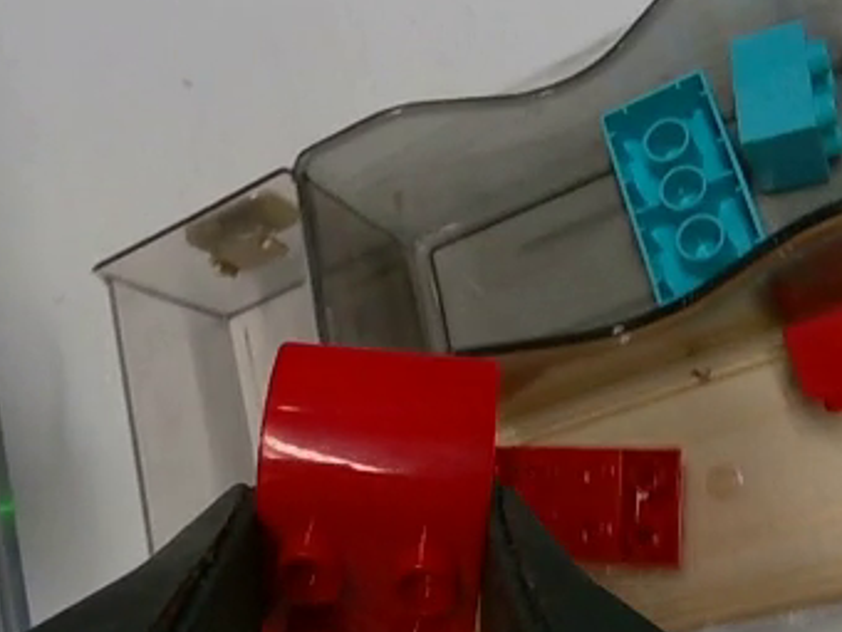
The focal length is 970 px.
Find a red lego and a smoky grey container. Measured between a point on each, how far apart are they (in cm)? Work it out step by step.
Red lego: pixel (372, 536), depth ≈ 12.8 cm
Smoky grey container: pixel (466, 251), depth ≈ 32.4 cm
Offset across the image ≈ 7.1 cm
Depth offset = 32.4 − 12.8 = 19.6 cm
Distance = √(offset across the image² + depth offset²) = √(7.1² + 19.6²) = 20.8 cm
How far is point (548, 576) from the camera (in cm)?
10.6
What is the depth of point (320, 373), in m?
0.130
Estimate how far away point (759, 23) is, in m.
0.259
